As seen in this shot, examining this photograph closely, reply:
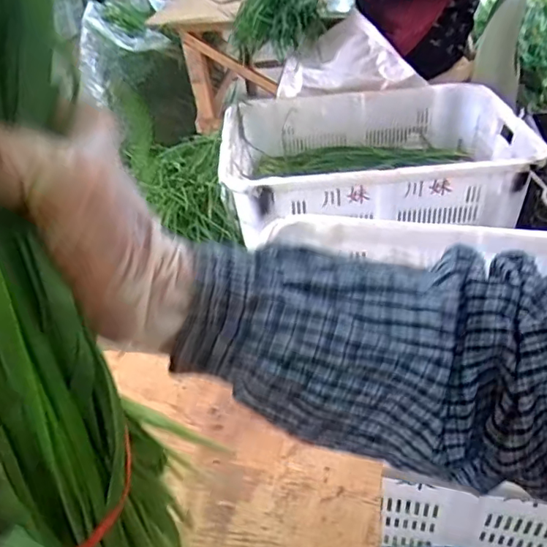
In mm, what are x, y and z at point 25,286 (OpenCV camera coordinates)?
(-78, 4, 170)

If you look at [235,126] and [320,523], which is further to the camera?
[235,126]

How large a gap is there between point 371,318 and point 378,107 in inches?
51.22

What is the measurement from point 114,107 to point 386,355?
6.274 ft

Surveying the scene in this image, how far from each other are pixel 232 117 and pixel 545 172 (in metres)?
0.780

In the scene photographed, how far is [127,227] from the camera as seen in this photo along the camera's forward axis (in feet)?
0.631

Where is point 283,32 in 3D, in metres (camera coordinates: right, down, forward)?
(0.028, -0.646, 1.429)

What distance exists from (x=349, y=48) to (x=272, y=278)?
135.0cm

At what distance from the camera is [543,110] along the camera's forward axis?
4.754ft

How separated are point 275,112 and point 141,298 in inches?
50.99

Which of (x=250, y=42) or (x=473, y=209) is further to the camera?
(x=250, y=42)

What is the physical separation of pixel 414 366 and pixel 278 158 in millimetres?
1292

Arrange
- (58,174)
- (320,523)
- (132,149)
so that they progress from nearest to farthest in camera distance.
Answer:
(58,174), (320,523), (132,149)

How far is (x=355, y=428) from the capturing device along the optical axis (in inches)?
9.88

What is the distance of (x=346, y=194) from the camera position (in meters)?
1.088

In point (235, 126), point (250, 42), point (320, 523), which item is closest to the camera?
point (320, 523)

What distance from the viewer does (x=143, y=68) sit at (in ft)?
6.083

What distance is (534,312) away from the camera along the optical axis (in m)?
0.235

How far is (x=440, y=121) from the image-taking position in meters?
1.462

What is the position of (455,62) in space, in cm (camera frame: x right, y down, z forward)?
(50.3, -58.3, 144.3)

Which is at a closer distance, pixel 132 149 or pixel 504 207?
pixel 504 207

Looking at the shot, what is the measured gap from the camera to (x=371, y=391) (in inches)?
9.34

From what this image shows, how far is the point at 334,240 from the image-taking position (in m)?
0.902
